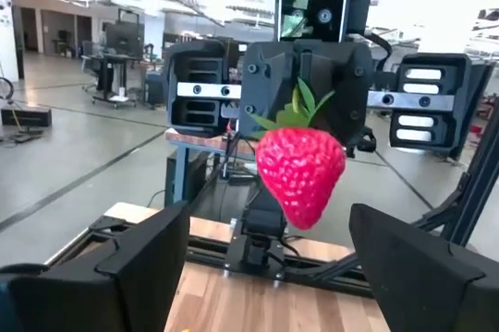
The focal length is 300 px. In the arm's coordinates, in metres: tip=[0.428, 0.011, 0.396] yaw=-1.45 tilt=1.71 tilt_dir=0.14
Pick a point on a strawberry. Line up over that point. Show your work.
Strawberry: at (300, 173)
Where the gripper would land: (269, 220)
Offset right in the picture ≈ 0.005 m
Offset up in the picture ≈ -0.008 m, after correcting for the viewing angle (in raw pixels, the point is above the landing spot)
Picture right, in the arm's axes = (cos(yaw), sin(yaw)) = (cos(-1.45), sin(-1.45)) = (0.121, -0.993)
Picture up, in the arm's axes = (-sin(yaw), cos(yaw)) = (0.993, 0.121)
Move = offset right × picture right + offset up × picture up = 0.005 × (0.121, -0.993) + (-0.008) × (0.993, 0.121) = (-0.007, -0.006) m
New position = tip + move = (0.428, 0.011) + (-0.007, -0.006) = (0.421, 0.005) m
Distance to move = √((-0.007)² + (-0.006)²) = 0.009 m
Already lined up (within 0.02 m)? 0.009 < 0.02, so yes
